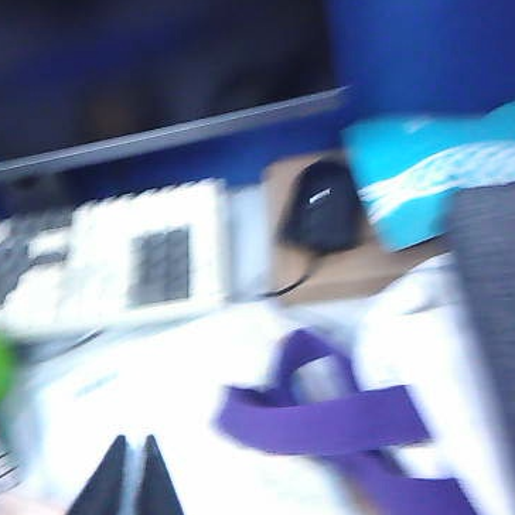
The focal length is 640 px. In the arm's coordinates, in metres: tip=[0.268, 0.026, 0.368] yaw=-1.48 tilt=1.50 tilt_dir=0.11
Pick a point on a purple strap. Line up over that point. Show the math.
Purple strap: at (345, 430)
Where the gripper would land: below the picture
Gap right in the picture ~ 0.022 m
Gap up in the picture ~ 0.172 m
Picture right, in the arm's axes = (cos(yaw), sin(yaw)) = (cos(-1.48), sin(-1.48)) = (0.091, -0.996)
Picture up, in the arm's axes = (-sin(yaw), cos(yaw)) = (0.996, 0.091)
Move = gap right * picture right + gap up * picture up = 0.022 * (0.091, -0.996) + 0.172 * (0.996, 0.091) = (0.173, -0.006) m
Target = tip + move = (0.268, 0.026) + (0.173, -0.006) = (0.441, 0.020) m
Length of the move = sqrt(0.173**2 + (-0.006)**2) = 0.173 m
Lined up already (within 0.02 m)? 0.173 >= 0.02, so no
